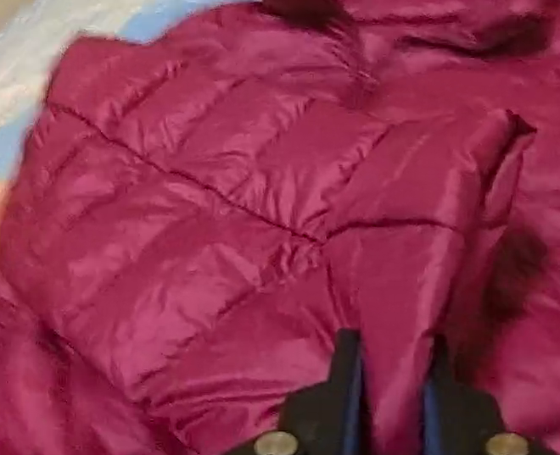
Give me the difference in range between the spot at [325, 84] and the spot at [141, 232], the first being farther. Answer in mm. 80
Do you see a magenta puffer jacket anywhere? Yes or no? yes
